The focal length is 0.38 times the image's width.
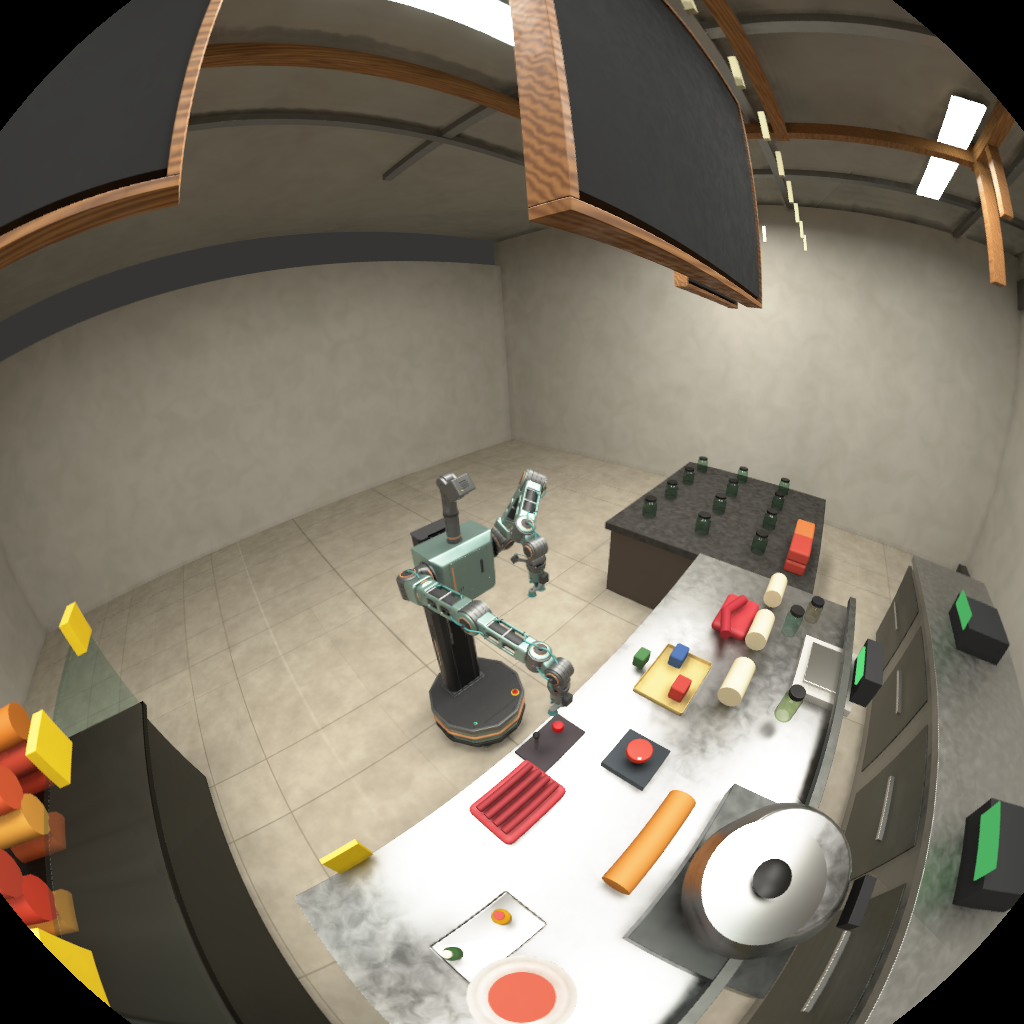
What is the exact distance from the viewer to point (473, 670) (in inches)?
82.83

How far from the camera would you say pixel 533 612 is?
306.6cm

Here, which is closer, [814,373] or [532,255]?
[814,373]

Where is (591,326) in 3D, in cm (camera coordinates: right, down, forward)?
(124.7, -290.9, 546.7)

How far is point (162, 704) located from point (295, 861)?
1.900 metres

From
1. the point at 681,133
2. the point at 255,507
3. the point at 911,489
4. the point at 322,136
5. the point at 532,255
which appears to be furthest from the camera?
the point at 532,255

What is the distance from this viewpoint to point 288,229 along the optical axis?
3475mm

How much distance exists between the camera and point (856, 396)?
3.103 m

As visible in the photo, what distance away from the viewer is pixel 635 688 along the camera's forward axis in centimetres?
129.6

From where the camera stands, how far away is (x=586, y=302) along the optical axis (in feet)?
17.531

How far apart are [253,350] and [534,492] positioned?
4663 mm

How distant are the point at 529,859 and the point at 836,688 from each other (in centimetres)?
130.7

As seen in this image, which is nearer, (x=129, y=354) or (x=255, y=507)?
(x=129, y=354)

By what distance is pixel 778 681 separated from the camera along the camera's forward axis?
1.208 m

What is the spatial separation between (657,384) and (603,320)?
1.309 metres

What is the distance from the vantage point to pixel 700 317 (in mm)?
4222

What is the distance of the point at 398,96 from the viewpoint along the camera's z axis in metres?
1.420

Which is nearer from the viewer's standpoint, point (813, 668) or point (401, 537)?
point (813, 668)

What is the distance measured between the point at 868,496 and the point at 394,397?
687.6 centimetres

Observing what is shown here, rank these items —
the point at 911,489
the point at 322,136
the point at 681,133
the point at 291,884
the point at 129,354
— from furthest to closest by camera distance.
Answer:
the point at 911,489, the point at 129,354, the point at 322,136, the point at 291,884, the point at 681,133

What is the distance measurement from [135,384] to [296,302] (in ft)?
7.884

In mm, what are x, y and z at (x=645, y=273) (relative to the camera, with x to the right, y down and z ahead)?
(1883, -3364, 4478)

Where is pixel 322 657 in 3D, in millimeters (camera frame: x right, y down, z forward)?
(-1492, 1145, 2627)
